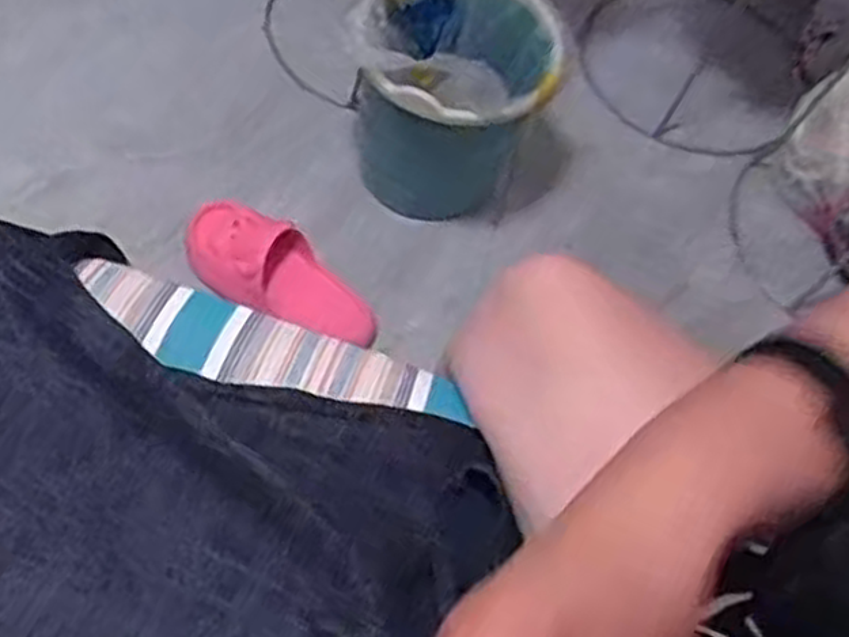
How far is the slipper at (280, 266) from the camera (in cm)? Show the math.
Edges: (184, 246), (376, 322)
Real span across the line of sight ~ 25.5 cm
Span in pixels = sqrt((376 - 184)**2 + (322 - 246)**2) = 206 px
Focal length ~ 950 px
Distance = focal length * real span / span in pixels = 950 * 25.5 / 206 = 117.6 cm
